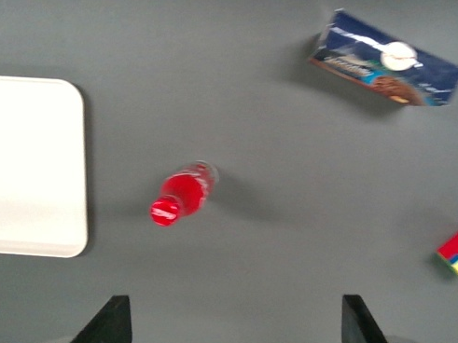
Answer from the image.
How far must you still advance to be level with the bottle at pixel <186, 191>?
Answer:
25 cm
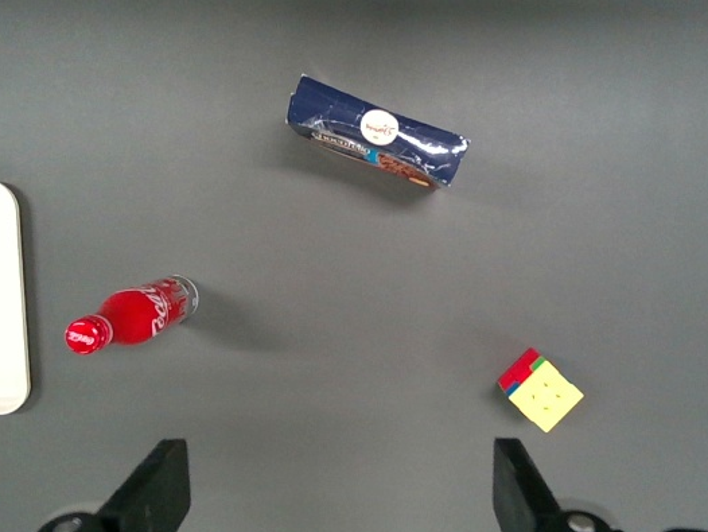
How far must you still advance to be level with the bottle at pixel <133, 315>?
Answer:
30 cm
